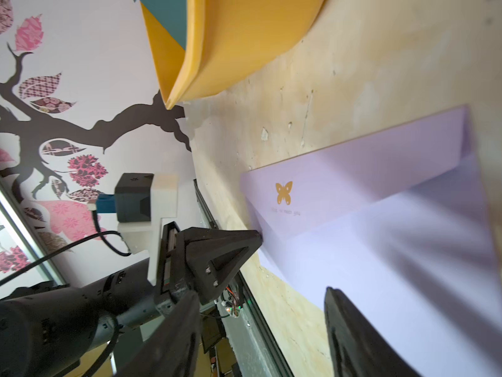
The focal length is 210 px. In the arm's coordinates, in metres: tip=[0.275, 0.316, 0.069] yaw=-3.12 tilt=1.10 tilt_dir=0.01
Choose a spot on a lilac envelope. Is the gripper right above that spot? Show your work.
Lilac envelope: at (380, 229)
Spot straight below the gripper: (354, 257)
Gap right in the image ≈ 0.010 m
Gap up in the image ≈ 0.025 m
Image right, in the arm's axes = (cos(yaw), sin(yaw)) = (cos(-3.12), sin(-3.12)) = (-1.000, -0.022)
Image up, in the arm's axes = (-sin(yaw), cos(yaw)) = (0.022, -1.000)
Move = gap right · image right + gap up · image up = 0.010 · (-1.000, -0.022) + 0.025 · (0.022, -1.000) = (-0.009, -0.025) m
Target = tip + move = (0.275, 0.316) + (-0.009, -0.025) = (0.266, 0.291) m
Length of the move = √((-0.009)² + (-0.025)²) = 0.027 m
Lined up (within 0.02 m)? 0.027 ≥ 0.02, so no
